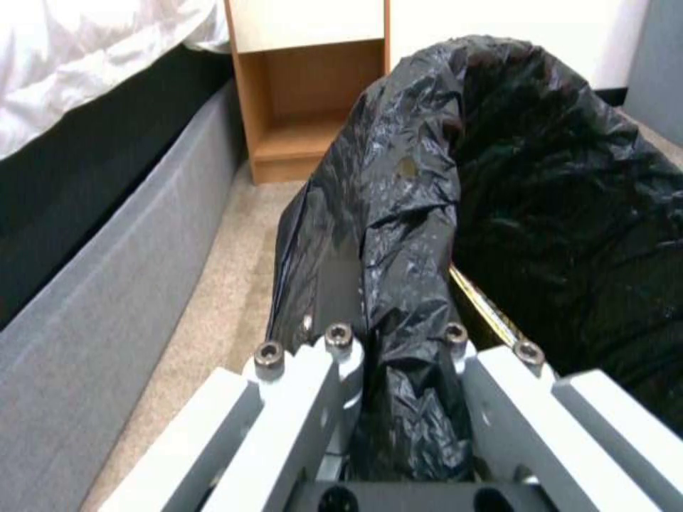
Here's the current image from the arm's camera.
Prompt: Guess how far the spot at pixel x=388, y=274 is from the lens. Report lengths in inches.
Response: 3.9

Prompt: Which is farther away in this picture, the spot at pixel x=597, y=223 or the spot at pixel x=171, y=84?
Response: spot at pixel x=171, y=84

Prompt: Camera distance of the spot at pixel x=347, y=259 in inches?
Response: 4.4

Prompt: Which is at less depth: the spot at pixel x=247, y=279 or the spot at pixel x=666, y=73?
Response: spot at pixel x=247, y=279

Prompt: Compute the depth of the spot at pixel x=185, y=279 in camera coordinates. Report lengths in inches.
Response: 27.0

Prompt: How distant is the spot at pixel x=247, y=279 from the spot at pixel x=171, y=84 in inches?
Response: 13.8

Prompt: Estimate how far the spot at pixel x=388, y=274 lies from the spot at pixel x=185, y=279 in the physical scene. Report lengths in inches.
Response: 26.3

